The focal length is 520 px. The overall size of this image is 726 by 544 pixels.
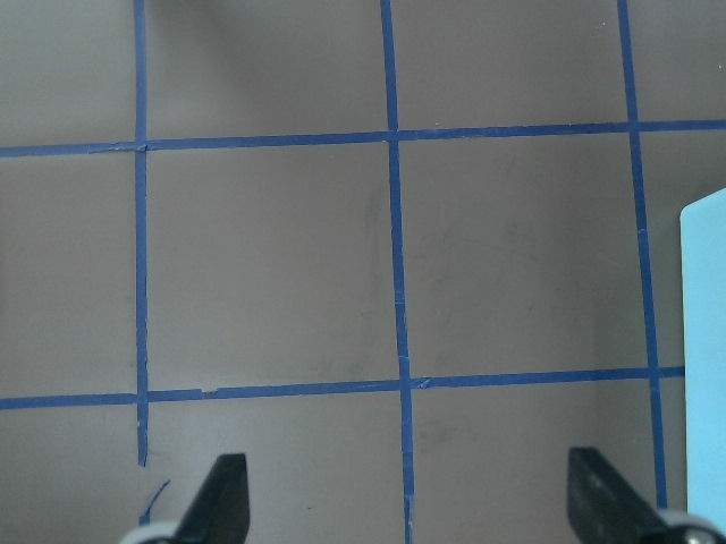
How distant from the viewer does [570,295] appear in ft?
1.663

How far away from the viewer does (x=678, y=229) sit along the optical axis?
0.513 meters

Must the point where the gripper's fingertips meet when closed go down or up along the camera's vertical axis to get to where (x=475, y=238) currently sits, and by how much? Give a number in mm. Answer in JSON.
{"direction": "up", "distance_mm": 89}

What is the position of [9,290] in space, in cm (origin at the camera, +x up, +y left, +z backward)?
(-2.1, 34.3, -49.7)

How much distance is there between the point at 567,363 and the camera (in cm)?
50.3

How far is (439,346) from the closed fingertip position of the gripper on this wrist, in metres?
0.347

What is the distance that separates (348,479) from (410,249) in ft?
0.738

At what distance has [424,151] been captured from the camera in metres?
0.513

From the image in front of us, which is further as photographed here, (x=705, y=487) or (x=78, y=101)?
(x=78, y=101)

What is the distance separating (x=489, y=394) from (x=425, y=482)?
10.1 cm

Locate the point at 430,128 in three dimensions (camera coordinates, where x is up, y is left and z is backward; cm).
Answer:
(13.7, -5.9, -51.4)

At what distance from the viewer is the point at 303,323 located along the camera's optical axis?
500 millimetres

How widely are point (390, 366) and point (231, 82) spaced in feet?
1.040

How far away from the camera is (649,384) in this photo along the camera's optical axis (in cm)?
50.3

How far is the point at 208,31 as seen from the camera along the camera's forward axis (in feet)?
1.693

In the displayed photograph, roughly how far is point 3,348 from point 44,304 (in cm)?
5.6

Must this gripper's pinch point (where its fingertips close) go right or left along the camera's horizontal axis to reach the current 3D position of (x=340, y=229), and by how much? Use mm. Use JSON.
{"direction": "left", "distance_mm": 39}

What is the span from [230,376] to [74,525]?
0.198 metres

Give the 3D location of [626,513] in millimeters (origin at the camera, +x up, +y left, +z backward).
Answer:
(-53, -55, -112)

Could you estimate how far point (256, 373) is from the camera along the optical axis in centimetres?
49.6

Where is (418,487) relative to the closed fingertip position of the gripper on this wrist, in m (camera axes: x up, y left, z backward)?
(-0.146, -0.034, -0.333)

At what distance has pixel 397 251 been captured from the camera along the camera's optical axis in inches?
19.94

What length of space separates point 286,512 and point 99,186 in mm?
358
